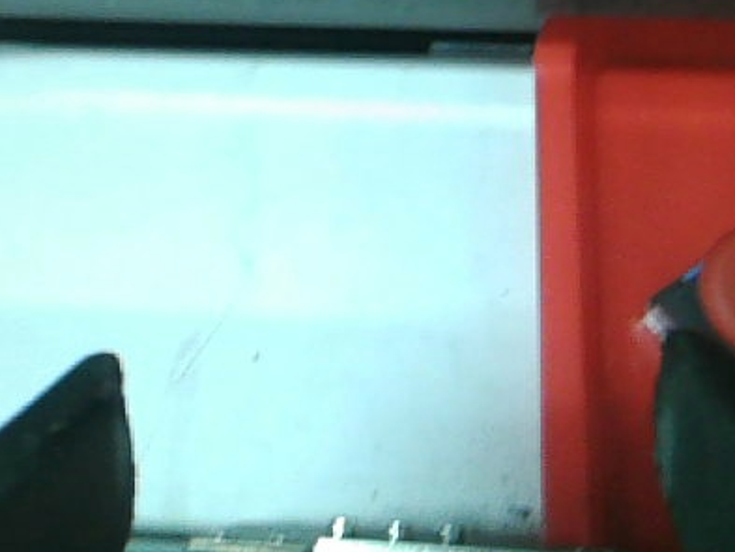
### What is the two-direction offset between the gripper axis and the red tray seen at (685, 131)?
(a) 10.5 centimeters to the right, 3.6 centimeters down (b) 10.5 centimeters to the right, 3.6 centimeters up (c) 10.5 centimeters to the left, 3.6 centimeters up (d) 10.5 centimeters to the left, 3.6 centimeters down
a

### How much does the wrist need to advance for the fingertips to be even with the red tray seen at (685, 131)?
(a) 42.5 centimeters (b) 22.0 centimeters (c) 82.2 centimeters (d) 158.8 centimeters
b

